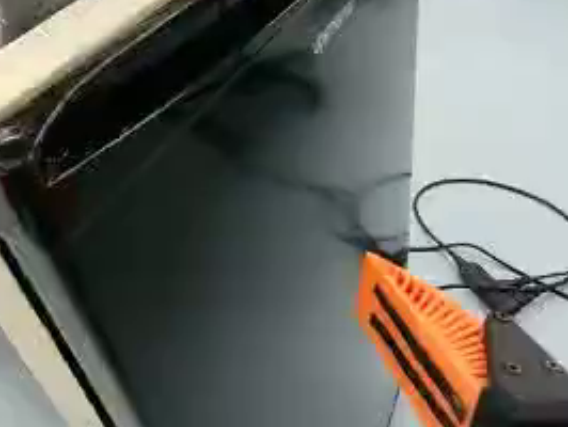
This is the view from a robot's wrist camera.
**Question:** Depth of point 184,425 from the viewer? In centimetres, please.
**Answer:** 27.2

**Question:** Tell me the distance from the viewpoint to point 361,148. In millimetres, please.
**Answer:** 444

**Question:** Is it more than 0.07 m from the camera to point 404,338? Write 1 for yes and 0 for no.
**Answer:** 1

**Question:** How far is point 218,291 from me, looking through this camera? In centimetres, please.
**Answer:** 27.0

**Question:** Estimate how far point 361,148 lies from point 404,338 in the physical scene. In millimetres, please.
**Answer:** 293

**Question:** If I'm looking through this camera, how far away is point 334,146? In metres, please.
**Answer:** 0.380

